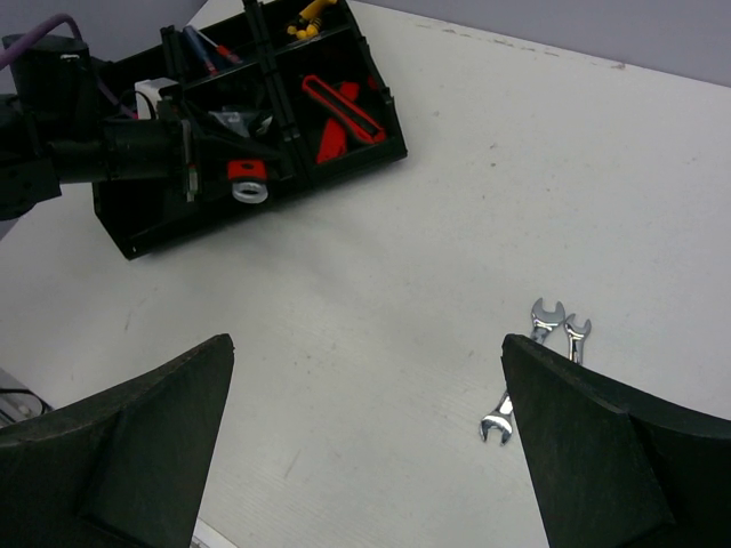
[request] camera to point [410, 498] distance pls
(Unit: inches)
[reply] About 16.2 inches.
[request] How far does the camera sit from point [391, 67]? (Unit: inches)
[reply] About 24.5 inches.
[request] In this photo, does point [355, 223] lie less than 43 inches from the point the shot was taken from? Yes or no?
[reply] Yes.
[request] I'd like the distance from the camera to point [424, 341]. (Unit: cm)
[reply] About 46.5 centimetres.
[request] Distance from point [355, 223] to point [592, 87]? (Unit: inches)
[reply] About 13.5 inches.
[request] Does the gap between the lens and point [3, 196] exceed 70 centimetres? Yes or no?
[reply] No.
